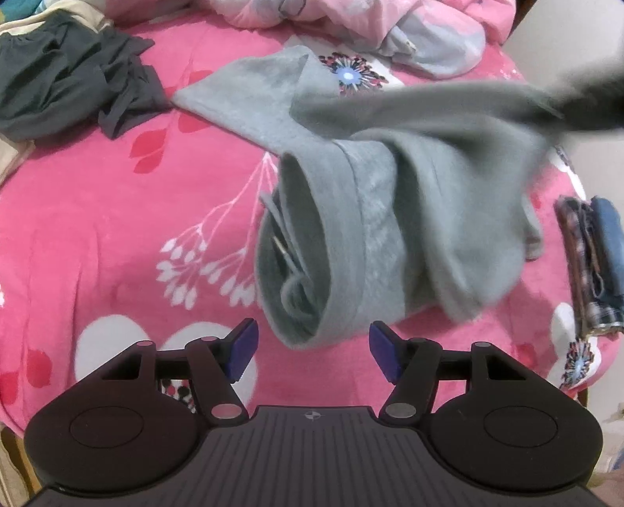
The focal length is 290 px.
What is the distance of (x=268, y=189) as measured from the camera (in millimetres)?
313

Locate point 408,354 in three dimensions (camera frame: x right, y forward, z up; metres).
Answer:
(0.033, 0.095, -0.035)

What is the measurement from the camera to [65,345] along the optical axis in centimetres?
22.0

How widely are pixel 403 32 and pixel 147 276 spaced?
1.691 ft

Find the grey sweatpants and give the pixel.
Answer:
(352, 219)

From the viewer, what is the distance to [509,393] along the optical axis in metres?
0.058

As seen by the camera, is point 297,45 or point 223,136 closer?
point 223,136

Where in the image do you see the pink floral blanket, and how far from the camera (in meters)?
(116, 203), 0.280 meters

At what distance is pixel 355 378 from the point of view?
0.268 m

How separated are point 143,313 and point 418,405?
27.0cm

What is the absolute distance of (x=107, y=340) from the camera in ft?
0.762

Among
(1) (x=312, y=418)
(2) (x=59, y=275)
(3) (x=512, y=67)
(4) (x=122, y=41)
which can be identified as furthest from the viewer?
(3) (x=512, y=67)

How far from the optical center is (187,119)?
0.329 m

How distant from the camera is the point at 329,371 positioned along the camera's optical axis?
266mm

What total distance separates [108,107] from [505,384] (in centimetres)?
46.0

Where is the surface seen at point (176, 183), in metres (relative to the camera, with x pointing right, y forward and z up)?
(-0.152, 0.301, 0.078)

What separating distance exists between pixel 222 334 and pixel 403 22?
524 millimetres

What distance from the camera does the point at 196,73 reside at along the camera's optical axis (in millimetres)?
353
